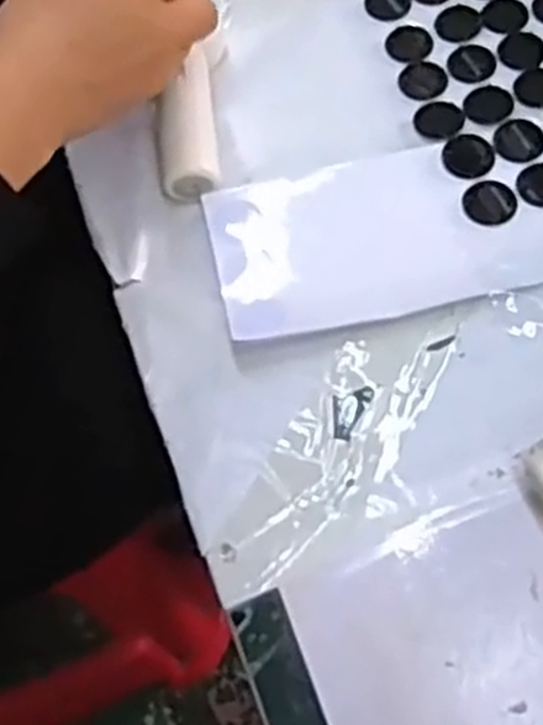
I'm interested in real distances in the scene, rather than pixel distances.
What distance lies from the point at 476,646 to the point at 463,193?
24.9 centimetres

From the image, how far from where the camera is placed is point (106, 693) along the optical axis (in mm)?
1027

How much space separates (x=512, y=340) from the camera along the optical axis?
0.48 meters

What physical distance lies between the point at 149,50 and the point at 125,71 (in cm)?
1.7

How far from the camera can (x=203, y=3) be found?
51.0 cm

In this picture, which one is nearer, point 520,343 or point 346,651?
point 346,651

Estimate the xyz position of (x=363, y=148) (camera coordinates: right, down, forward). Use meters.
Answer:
(0.054, -0.125, 0.558)

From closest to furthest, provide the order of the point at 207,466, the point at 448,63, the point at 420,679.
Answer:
the point at 420,679 < the point at 207,466 < the point at 448,63

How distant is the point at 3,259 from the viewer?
1.925ft

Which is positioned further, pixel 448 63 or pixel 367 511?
pixel 448 63

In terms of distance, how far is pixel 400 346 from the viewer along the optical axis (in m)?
0.49

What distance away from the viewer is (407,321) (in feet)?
1.63

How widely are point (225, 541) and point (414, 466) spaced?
0.319 feet

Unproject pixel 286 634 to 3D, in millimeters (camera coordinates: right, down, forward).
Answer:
(7, 122, 433)

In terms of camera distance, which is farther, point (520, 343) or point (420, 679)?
point (520, 343)

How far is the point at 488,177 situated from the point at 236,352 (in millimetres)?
175

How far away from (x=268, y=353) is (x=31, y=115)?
0.16 m

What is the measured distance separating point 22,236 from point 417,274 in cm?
24.1

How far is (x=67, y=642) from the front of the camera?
117.5cm

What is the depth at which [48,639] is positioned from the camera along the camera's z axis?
1.17m

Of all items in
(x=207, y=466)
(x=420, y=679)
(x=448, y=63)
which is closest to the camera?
(x=420, y=679)

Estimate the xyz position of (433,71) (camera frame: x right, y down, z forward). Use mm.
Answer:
(100, -180, 581)

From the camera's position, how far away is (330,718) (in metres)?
0.41
